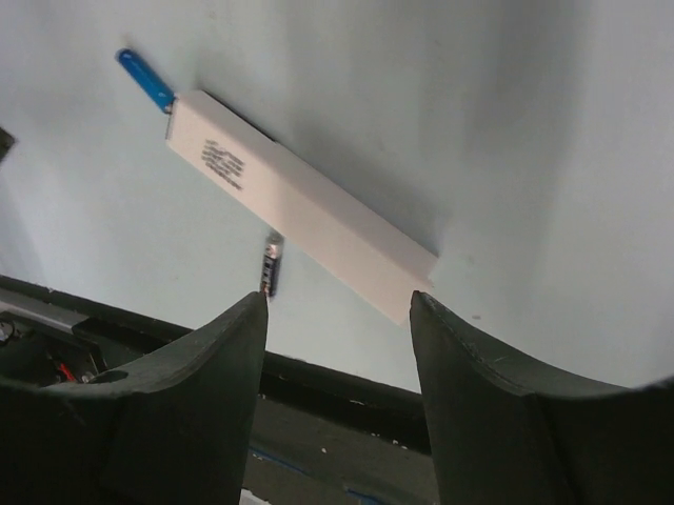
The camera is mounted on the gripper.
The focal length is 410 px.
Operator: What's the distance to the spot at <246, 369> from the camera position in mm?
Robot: 118 millimeters
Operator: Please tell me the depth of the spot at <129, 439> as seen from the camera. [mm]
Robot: 55 millimeters
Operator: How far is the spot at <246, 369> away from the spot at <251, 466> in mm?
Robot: 268 millimeters
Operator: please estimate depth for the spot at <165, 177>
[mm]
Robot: 263 millimeters
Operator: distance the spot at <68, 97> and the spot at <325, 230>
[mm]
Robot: 228 millimeters
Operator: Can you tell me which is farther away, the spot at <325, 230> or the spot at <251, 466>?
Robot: the spot at <251, 466>
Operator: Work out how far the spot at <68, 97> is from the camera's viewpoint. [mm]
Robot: 281 millimeters
